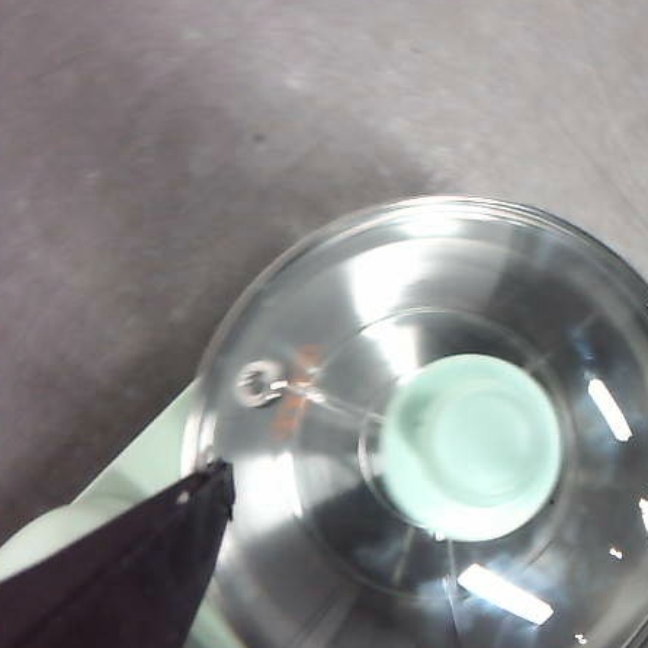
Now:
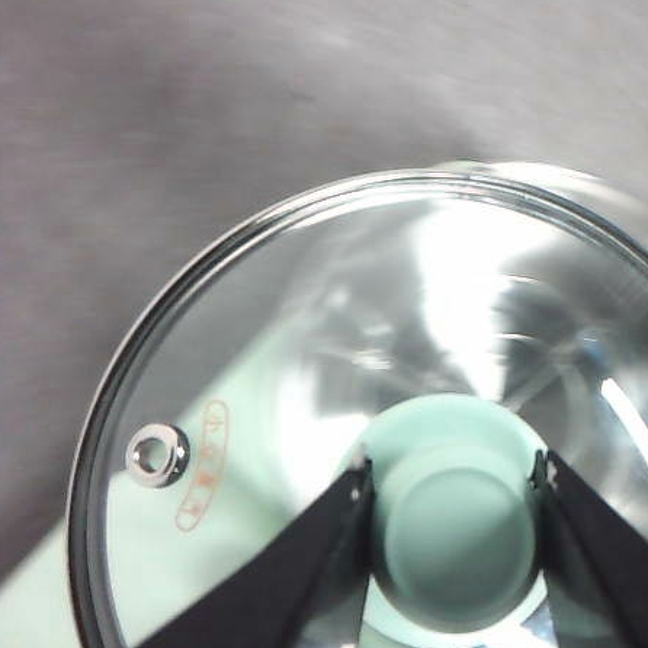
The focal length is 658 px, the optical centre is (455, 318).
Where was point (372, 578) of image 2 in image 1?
moved
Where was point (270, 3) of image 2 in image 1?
[230, 48]
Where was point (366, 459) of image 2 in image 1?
moved
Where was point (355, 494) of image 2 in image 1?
on the gripper
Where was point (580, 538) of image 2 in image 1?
on the gripper
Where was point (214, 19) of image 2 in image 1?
[173, 63]
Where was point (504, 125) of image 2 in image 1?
[457, 166]
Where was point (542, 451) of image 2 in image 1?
moved
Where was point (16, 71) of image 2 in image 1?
out of view
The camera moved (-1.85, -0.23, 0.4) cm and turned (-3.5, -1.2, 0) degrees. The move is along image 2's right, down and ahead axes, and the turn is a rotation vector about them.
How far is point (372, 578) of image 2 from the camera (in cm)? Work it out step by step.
Same point in image 1: it moved, so can't triangulate
Depth by eye ≈ 11.1 cm
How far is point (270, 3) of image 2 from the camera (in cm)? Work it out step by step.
Same point in image 1: (230, 48)
Lens distortion: small
Corrected for the turn = (230, 48) rotated by (3.5, 1.2, 0) degrees = (239, 2)
Disparity in x = 239 − 270 = -31 px
Pixels from centre = 239 − 455 = -216 px
Depth = (focal length × move right − pixels from centre × move ahead) / disparity = (658 × (-1.85) − (-216) × 0.4) / (-31) = (-1217.3 − (-86.4)) / (-31) = -1130.9 / (-31) = 36.5 cm
